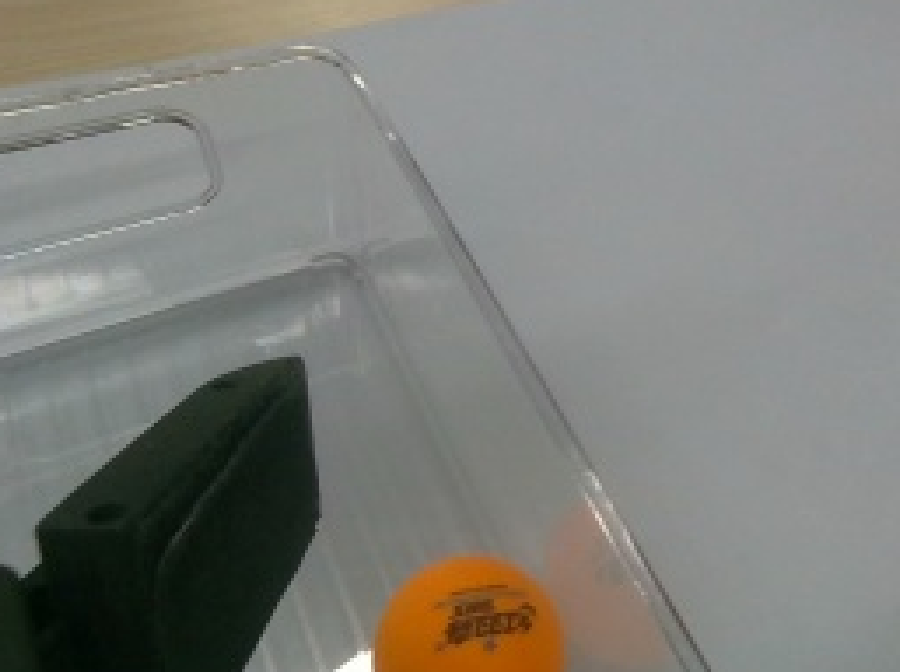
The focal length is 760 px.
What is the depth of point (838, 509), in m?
0.222
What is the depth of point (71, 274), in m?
0.226
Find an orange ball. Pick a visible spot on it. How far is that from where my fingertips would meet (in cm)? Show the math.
Where the fingertips would meet: pixel (615, 397), depth: about 11.4 cm
Orange ball: pixel (471, 642), depth: about 14.5 cm
Ahead = object depth - fingertip depth = 14.5 - 11.4 = 3.1 cm
Right of the fingertips: about -2.5 cm
Down from the fingertips: about 4.9 cm
Straight-line distance = sqrt(ahead^2 + right^2 + down^2) = sqrt(3.1^2 + (-2.5)^2 + 4.9^2) = 6.3 cm
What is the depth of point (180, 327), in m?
0.224
